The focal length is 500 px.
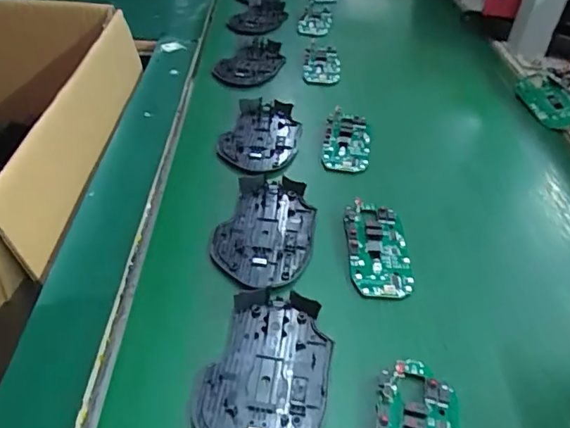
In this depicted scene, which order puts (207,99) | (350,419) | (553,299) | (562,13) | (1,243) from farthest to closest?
(562,13) → (207,99) → (553,299) → (1,243) → (350,419)

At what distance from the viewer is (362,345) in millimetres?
329

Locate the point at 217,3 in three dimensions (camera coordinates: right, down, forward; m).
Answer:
(-0.091, -0.286, 0.668)

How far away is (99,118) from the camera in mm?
554

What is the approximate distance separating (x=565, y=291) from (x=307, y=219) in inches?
7.75

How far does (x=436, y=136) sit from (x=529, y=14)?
0.195 m

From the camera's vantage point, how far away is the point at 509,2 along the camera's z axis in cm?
63.2

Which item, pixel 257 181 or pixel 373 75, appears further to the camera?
pixel 373 75

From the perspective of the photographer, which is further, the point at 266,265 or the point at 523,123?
the point at 523,123

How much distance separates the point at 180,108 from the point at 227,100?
5.1 centimetres

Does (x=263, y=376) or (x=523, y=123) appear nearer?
(x=263, y=376)

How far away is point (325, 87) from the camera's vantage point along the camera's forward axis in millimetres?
564

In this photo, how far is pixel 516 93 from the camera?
0.566 metres

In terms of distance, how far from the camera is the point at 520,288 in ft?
1.227

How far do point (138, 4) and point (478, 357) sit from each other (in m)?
0.580

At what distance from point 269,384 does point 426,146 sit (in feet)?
1.176

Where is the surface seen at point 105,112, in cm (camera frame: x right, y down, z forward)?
(-20.2, -11.5, 55.6)

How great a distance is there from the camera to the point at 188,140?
0.471 metres

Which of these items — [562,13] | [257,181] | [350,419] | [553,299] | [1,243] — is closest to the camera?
[350,419]

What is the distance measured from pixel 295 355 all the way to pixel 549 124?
38.8 centimetres

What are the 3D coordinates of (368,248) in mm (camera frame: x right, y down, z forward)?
(64, 26, 386)

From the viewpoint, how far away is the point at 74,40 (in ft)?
1.633

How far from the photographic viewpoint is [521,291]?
0.372m
